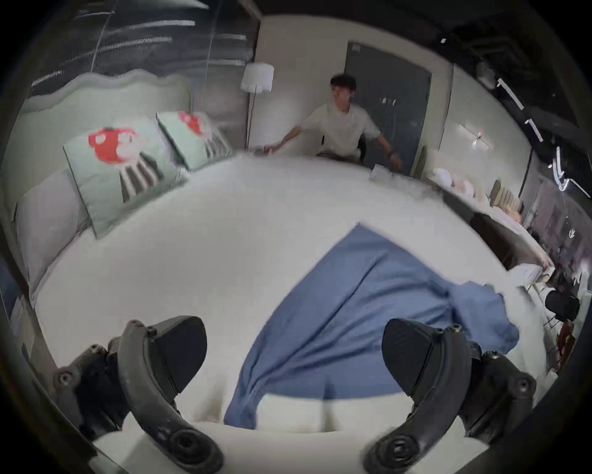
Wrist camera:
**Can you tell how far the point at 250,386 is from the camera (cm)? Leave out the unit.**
14

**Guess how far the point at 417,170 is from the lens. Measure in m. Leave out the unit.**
2.37

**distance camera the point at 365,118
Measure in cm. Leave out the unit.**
120

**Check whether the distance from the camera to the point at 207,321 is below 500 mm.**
Yes.

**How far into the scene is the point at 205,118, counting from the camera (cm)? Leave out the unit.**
82

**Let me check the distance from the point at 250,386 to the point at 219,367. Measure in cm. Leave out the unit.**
5

